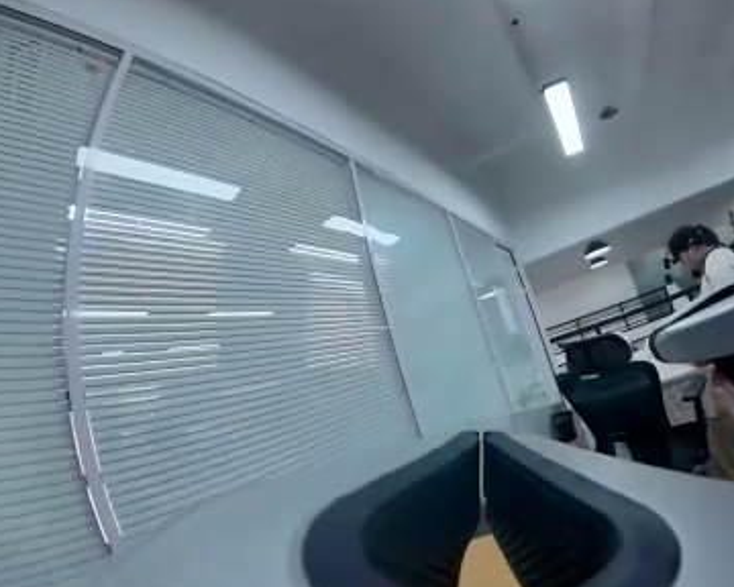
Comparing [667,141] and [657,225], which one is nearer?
[667,141]

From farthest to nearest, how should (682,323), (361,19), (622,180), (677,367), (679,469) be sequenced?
(622,180)
(361,19)
(677,367)
(679,469)
(682,323)

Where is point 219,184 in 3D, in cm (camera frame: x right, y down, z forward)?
(-51.0, -35.3, 103.0)

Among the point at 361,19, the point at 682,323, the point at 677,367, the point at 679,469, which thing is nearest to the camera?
the point at 682,323

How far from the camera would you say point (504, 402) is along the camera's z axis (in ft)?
6.638

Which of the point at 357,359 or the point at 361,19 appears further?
the point at 361,19

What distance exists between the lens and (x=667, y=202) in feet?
8.464

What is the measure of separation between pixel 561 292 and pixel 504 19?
4.421m

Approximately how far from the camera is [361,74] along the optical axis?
2110 mm

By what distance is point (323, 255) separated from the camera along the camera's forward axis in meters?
1.289

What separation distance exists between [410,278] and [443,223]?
35.02 inches

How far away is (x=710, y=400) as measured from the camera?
151.0 cm

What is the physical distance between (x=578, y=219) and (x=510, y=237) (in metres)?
1.017

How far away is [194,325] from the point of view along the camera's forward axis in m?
0.839

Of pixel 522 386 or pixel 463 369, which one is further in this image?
pixel 522 386

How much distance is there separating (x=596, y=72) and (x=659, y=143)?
5.058 ft

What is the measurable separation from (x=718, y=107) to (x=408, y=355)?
17.101ft

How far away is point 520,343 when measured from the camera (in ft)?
9.224

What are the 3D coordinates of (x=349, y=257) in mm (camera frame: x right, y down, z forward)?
(-79, -157, 1400)

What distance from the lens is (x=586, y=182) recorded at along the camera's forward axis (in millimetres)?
3359

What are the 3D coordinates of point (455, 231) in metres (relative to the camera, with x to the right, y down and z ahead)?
(0.726, -0.532, 2.492)

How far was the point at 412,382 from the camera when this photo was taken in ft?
4.550

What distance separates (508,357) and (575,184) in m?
2.892
